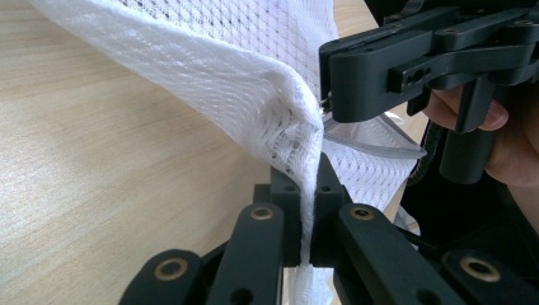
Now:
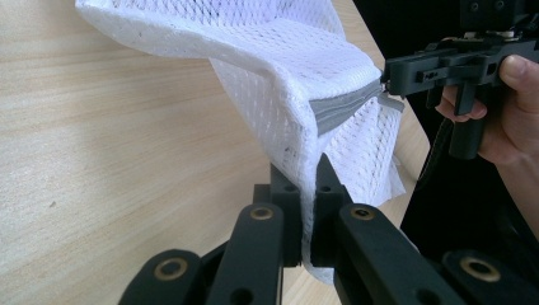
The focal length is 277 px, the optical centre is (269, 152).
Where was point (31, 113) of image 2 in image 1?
out of view
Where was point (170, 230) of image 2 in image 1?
[101, 268]
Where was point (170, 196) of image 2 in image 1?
[101, 221]
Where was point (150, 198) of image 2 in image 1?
[69, 229]
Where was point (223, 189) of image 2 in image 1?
[179, 204]
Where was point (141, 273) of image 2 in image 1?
on the gripper
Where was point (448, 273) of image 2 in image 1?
on the gripper
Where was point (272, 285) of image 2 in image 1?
on the gripper
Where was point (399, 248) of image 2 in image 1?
on the gripper
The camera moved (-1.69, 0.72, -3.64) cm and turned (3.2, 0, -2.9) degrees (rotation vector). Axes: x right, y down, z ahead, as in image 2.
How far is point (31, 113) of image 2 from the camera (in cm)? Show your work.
Match in image 1: out of view, so can't triangulate
Depth by eye ≈ 11.3 cm
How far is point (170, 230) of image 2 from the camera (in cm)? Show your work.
Match in image 1: (101, 268)
Lens distortion: small
With the camera's turn undone = (101, 268) rotated by (-3.2, 0, 2.9) degrees = (91, 278)
Disparity in x = 91 − 170 = -79 px
Pixels from centre = 91 − 269 = -178 px
Depth = (focal length × move right − pixels from centre × move ahead) ÷ disparity = (277 × (-1.69) − (-178) × (-3.64)) ÷ (-79) = (-468.13 − 647.92) ÷ (-79) = -1116.05 ÷ (-79) = 14.1 cm
